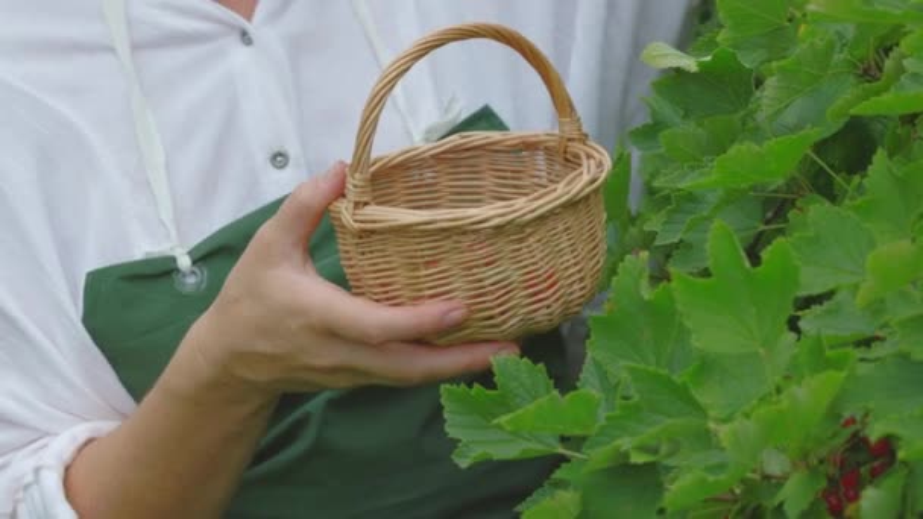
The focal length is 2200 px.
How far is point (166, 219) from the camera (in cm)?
148.9
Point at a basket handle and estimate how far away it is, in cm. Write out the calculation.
Location: (419, 53)
Edges: (355, 135), (547, 59)
Size in pixels = √((547 − 355)² + (135 − 59)²) = 206 px
Physical size ≈ 11.7 cm
Distance from the camera = focal length × physical size ÷ size in pixels = 2200 × 11.7 ÷ 206 = 125.0 cm
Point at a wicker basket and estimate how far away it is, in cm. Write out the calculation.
Location: (478, 213)
Edges: (348, 179), (603, 246)
Size in pixels = √((603 − 348)² + (246 − 179)²) = 264 px
Physical size ≈ 15.0 cm
Distance from the camera = focal length × physical size ÷ size in pixels = 2200 × 15.0 ÷ 264 = 125.0 cm
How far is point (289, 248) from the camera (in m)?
1.290
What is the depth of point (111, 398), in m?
1.527
